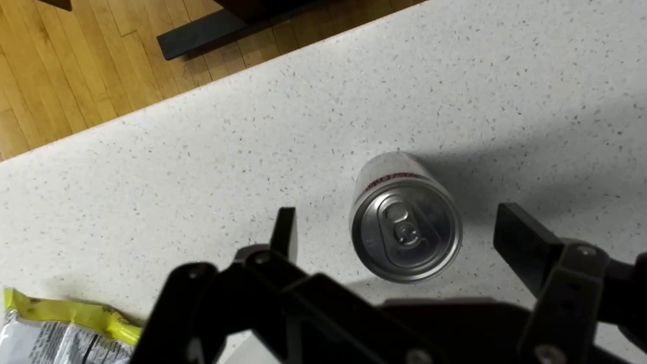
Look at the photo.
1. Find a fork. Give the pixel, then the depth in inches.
no fork in view
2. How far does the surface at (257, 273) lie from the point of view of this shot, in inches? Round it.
4 inches
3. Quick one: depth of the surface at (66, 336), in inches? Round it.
11 inches
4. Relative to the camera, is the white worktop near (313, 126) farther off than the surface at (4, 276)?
no
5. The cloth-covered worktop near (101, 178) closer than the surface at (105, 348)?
not visible
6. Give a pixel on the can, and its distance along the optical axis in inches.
(406, 232), 7 inches
